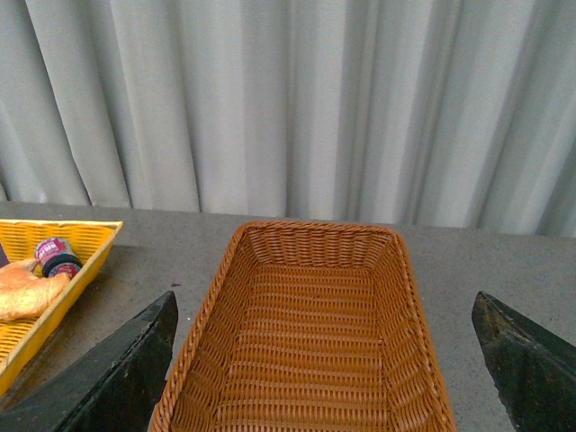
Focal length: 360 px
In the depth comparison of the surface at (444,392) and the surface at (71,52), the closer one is the surface at (444,392).
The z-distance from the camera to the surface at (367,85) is 23.4 inches.
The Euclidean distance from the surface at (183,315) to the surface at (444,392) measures 12.6 inches.
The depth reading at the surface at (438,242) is 24.7 inches.
